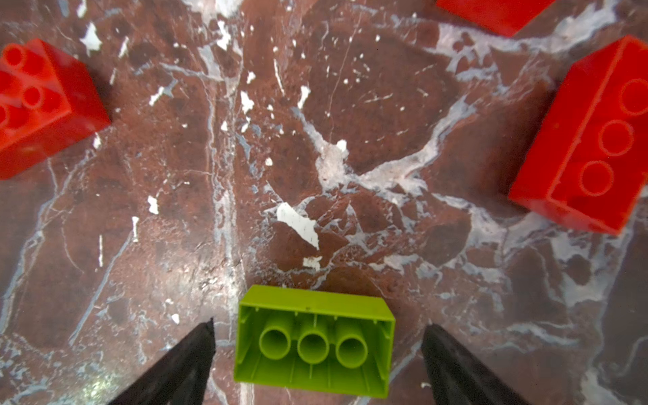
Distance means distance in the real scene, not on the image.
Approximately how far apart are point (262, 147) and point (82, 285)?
11.5 centimetres

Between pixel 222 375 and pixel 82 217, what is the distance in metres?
0.10

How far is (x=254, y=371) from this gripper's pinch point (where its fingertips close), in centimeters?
2.9

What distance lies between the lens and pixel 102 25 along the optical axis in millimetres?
112

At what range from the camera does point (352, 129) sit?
112 millimetres

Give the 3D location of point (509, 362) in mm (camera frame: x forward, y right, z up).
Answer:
(114, 98, -74)

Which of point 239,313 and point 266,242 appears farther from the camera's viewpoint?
point 266,242

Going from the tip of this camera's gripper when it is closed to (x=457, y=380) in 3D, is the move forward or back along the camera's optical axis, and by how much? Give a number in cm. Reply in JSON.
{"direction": "back", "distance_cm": 2.4}

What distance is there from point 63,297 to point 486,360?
0.718ft

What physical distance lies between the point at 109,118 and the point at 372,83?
131 millimetres

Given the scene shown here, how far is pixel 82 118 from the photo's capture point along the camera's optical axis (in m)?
0.10

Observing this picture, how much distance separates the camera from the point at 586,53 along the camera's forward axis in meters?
0.11

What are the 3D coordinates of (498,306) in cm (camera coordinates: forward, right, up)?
(11.3, 9.1, -4.8)

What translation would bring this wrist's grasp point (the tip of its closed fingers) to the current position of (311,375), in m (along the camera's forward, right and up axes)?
(0.003, -0.001, -0.018)

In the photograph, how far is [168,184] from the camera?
0.12 metres

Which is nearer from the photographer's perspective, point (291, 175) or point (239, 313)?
point (239, 313)

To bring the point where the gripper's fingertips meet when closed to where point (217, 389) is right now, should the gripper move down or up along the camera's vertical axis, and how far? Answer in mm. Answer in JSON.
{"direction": "down", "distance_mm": 40}

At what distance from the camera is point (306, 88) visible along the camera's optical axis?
11.1cm

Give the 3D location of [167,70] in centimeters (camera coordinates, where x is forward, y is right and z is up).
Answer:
(11.3, -7.3, 6.1)

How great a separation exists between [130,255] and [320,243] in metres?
0.10

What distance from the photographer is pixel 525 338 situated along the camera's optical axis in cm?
11.4

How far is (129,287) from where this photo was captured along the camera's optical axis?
11.7 cm

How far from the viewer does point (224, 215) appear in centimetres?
11.5

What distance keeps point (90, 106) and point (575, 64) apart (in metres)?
0.22
